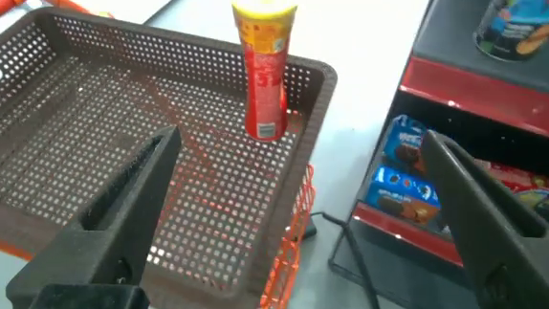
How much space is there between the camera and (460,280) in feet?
3.218

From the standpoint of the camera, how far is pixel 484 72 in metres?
0.342

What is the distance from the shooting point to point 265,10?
0.956 ft

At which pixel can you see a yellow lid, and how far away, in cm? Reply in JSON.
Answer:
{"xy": [265, 5], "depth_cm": 29.6}

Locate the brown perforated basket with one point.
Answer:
(83, 163)

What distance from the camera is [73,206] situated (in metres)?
0.424
